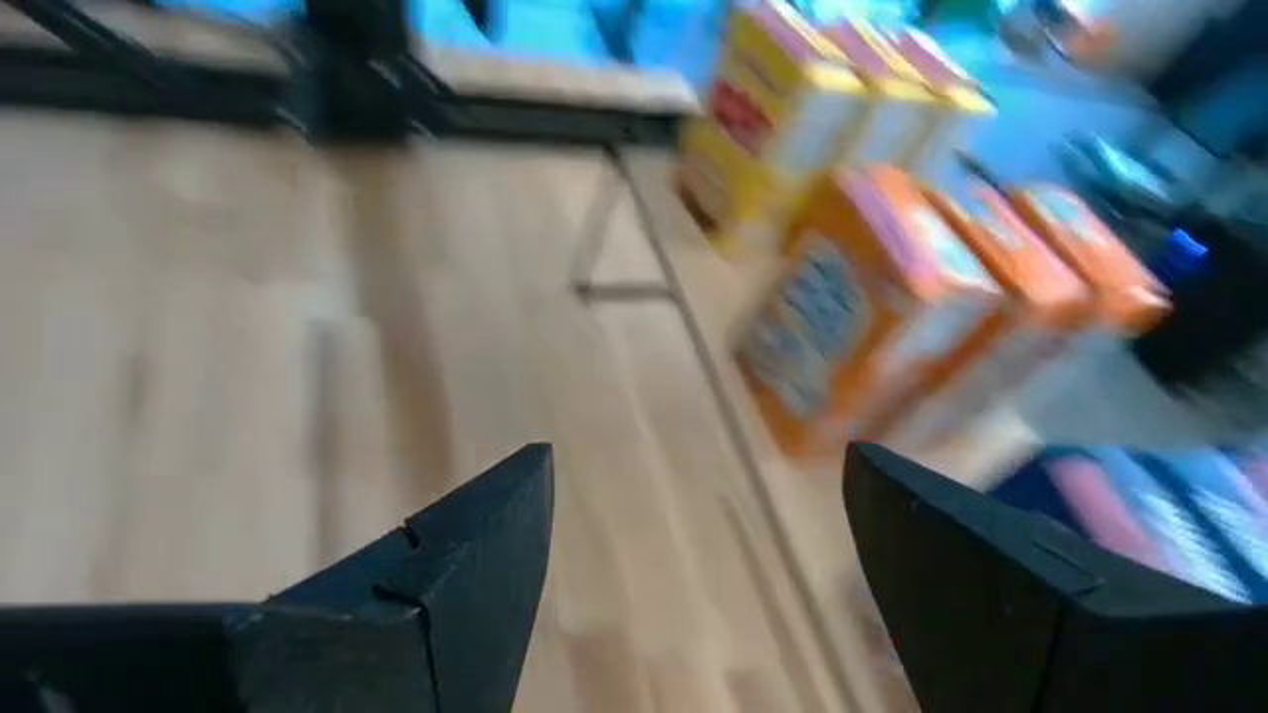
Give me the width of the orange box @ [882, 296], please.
For the orange box @ [882, 296], the width is 0.076 m.
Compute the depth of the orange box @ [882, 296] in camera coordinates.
The orange box @ [882, 296] sits 0.247 m from the camera.
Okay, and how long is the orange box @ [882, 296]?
Lengthwise, the orange box @ [882, 296] comes in at around 0.121 m.
